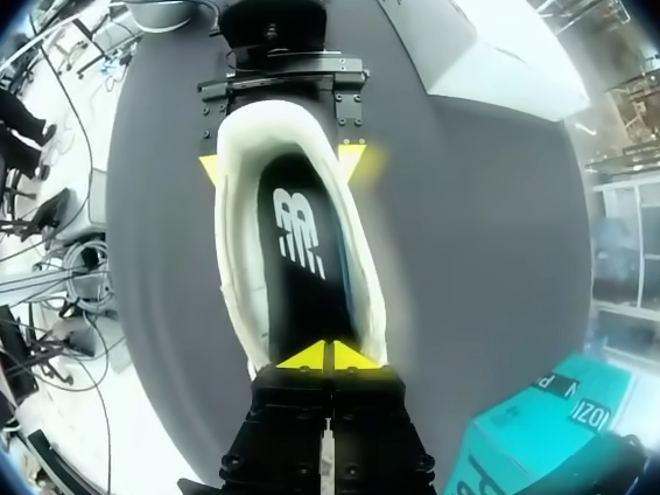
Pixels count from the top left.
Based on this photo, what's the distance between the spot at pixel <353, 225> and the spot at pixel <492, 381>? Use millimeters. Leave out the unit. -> 285
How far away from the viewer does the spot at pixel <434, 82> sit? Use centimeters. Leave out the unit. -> 19.6
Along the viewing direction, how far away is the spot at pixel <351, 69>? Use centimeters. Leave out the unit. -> 14.7
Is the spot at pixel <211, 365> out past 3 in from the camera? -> Yes.
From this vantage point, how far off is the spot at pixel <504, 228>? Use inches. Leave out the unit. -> 8.8
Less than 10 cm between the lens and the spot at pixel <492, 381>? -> No.
